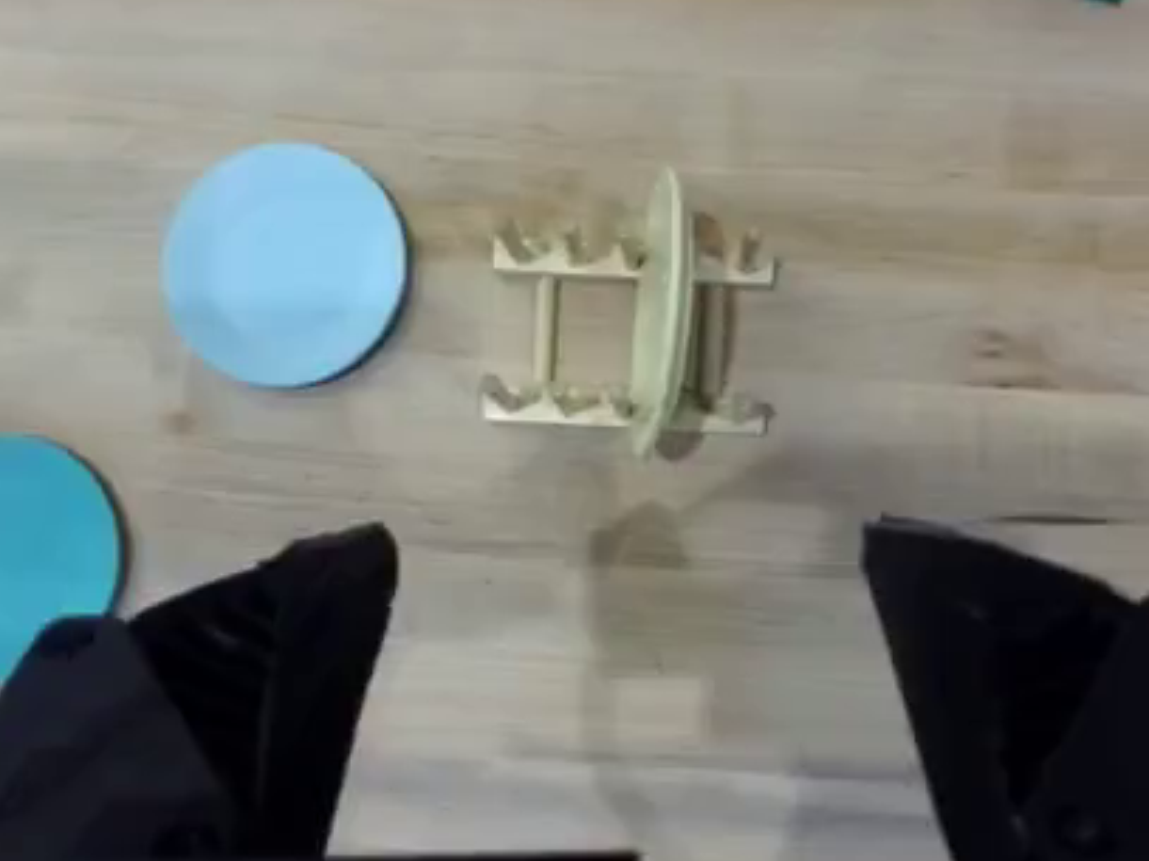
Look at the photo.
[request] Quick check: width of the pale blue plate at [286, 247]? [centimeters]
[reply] 11.4 cm
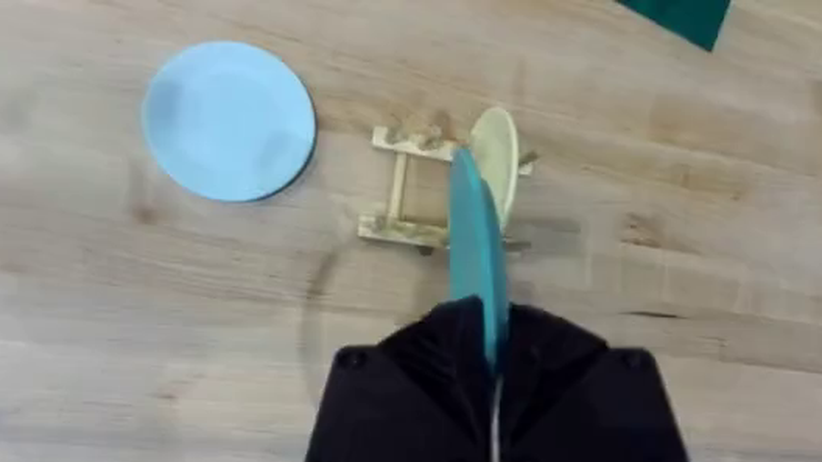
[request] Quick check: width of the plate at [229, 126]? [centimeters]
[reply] 11.6 cm
